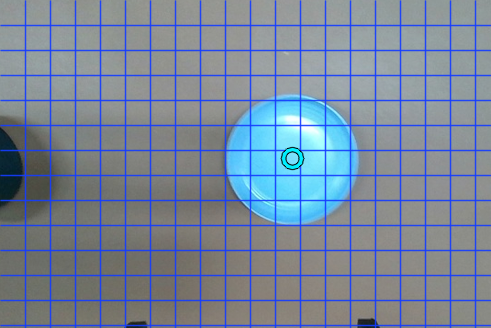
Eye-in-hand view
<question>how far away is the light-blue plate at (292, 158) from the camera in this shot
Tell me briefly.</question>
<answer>Approximately 55 cm.</answer>
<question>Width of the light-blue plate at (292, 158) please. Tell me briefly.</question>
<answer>Probably around 20 cm.</answer>
